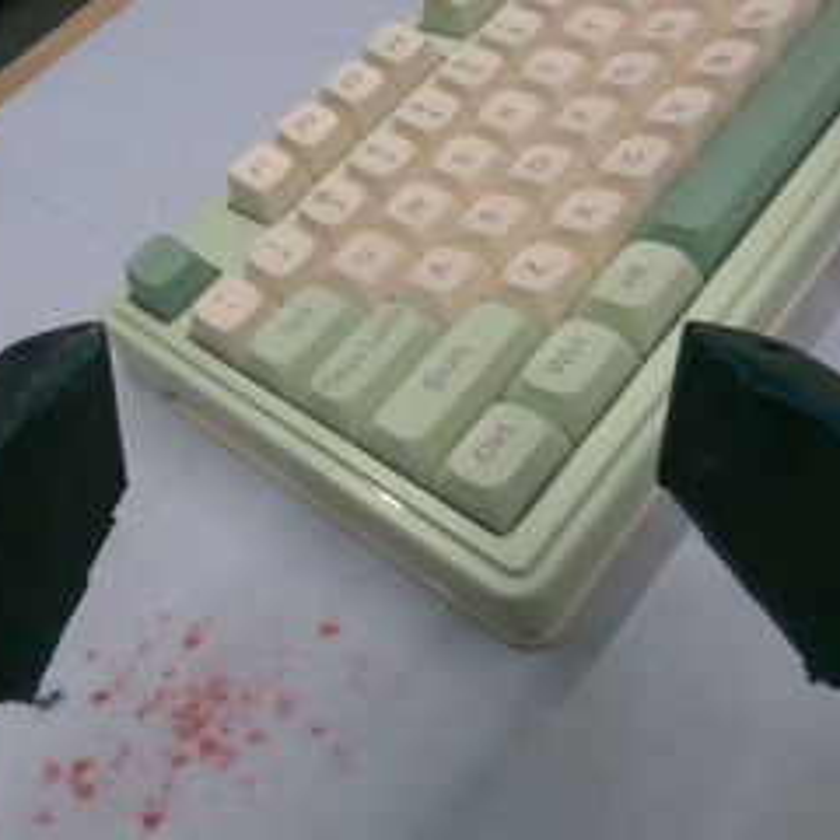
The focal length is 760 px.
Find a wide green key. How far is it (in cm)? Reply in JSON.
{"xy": [715, 201], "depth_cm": 15.7}
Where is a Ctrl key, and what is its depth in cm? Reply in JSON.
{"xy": [498, 467], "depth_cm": 13.7}
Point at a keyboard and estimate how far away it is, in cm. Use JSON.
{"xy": [572, 176], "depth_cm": 17.5}
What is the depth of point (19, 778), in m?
0.163
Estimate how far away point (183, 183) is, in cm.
28.4
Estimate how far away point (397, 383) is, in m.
0.158
